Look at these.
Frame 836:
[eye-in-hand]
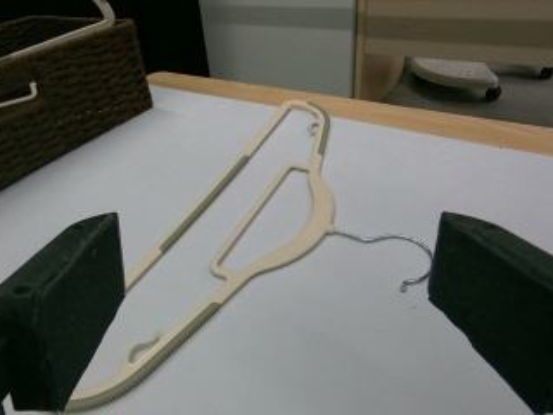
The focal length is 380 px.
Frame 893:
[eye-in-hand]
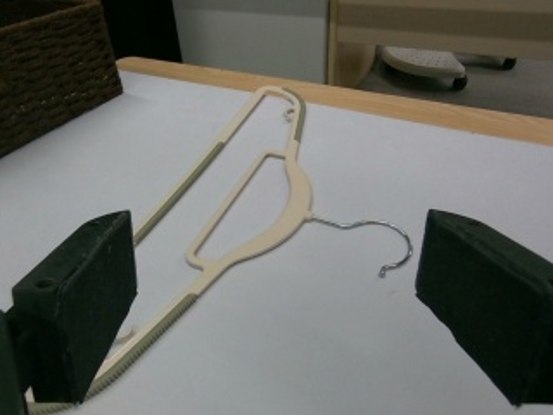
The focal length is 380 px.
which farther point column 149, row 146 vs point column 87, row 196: Point column 149, row 146
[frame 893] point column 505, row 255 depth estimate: 0.08 m
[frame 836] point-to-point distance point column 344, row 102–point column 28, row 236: 0.42 m
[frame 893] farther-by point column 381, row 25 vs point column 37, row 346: 1.30 m
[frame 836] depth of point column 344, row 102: 0.53 m
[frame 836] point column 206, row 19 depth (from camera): 1.66 m
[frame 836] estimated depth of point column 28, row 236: 0.33 m
